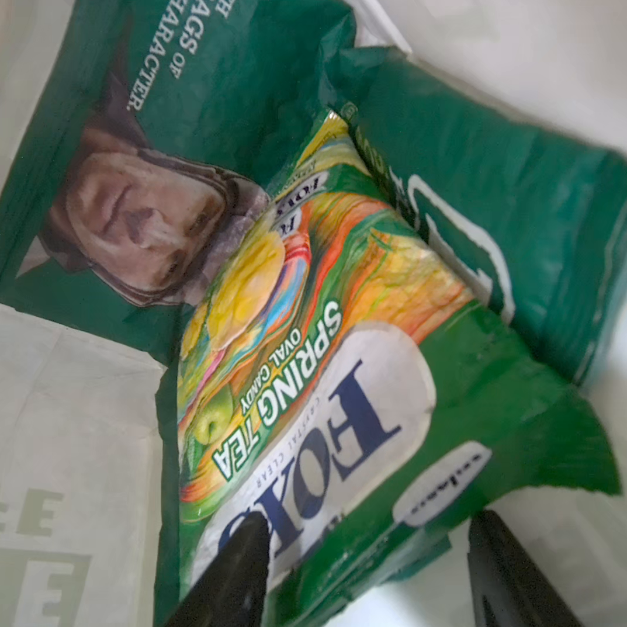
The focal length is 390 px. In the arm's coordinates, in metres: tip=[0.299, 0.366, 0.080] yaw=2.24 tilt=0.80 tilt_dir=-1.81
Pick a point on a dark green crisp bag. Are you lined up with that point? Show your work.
Dark green crisp bag: at (191, 113)
Where the gripper would land if lowered vertically: (364, 533)
Gap right in the image ≈ -0.084 m
Gap up in the image ≈ 0.132 m
Image right, in the arm's axes = (cos(yaw), sin(yaw)) = (cos(2.24), sin(2.24)) = (-0.620, 0.784)
Image up, in the arm's axes = (-sin(yaw), cos(yaw)) = (-0.784, -0.620)
Move = gap right × image right + gap up × image up = -0.084 × (-0.620, 0.784) + 0.132 × (-0.784, -0.620) = (-0.051, -0.148) m
Target = tip + move = (0.299, 0.366) + (-0.051, -0.148) = (0.248, 0.218) m
Distance to move = √((-0.051)² + (-0.148)²) = 0.157 m
Lined up (within 0.02 m)? 0.157 ≥ 0.02, so no
